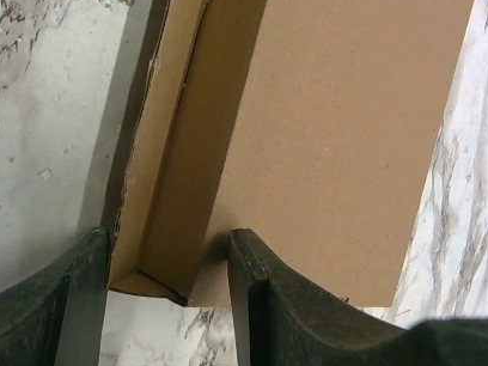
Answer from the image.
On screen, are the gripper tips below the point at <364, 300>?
no
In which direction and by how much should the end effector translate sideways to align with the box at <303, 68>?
right 4.5 cm
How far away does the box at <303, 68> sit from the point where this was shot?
15.4 cm
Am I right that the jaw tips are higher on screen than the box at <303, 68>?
no
